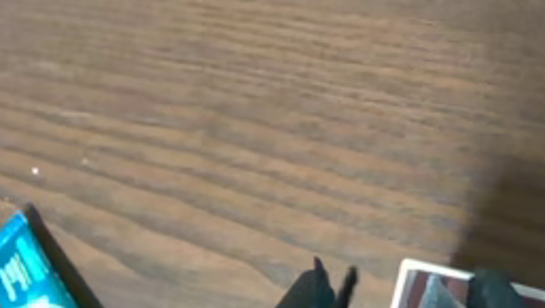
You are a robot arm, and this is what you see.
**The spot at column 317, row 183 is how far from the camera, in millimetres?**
roughly 316 mm

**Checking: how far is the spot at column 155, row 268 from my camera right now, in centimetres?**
roughly 33.4 cm

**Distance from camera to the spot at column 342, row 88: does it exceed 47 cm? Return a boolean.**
false

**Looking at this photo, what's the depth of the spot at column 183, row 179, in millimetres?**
roughly 340 mm

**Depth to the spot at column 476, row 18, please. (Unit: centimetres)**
roughly 30.6 cm

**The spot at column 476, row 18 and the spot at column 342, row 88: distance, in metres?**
roughly 0.071 m

